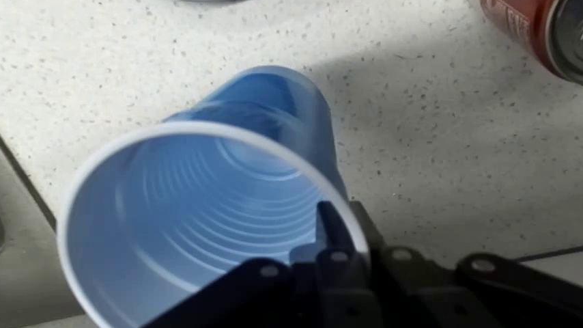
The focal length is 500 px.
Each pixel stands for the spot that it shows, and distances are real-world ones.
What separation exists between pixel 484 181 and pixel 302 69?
5.66 inches

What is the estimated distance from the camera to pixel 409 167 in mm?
336

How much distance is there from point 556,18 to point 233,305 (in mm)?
153

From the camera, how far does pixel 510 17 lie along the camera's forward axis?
213 millimetres

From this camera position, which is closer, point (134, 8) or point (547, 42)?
point (547, 42)

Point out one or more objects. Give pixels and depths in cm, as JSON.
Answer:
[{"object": "cup", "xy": [219, 214], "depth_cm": 20.4}]

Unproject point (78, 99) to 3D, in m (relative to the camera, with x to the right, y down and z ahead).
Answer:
(-0.135, -0.041, 0.310)

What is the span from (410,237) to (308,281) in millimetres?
255

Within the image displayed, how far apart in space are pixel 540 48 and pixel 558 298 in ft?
0.378

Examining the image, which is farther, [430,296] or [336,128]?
[336,128]

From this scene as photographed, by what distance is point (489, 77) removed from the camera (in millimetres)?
304

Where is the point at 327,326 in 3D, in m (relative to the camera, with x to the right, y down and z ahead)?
(0.007, 0.031, 0.093)

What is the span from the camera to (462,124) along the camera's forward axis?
1.047 feet

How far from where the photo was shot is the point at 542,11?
186 mm

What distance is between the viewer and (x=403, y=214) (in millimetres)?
356

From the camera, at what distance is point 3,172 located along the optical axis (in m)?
0.335

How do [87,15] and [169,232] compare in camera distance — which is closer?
[169,232]

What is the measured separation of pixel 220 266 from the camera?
18.6cm
